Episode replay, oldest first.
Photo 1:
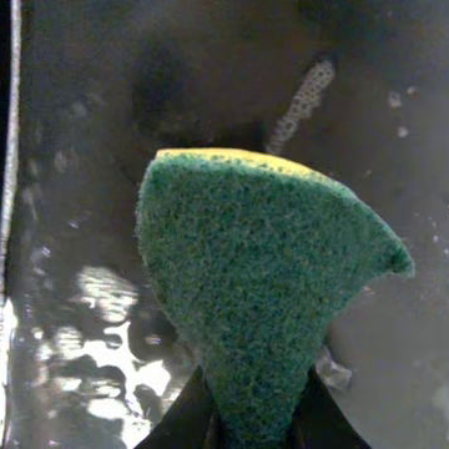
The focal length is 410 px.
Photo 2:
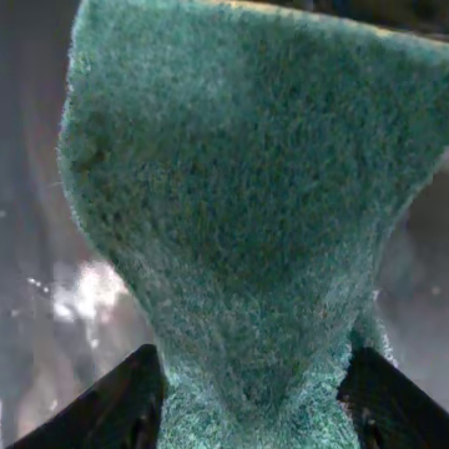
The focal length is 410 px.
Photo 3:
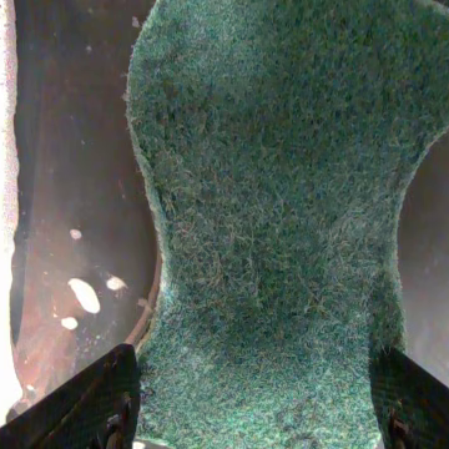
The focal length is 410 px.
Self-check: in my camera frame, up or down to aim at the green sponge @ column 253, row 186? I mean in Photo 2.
Up

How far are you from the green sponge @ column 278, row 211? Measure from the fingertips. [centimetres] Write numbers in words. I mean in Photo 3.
Four centimetres

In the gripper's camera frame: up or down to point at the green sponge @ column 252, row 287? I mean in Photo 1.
Up

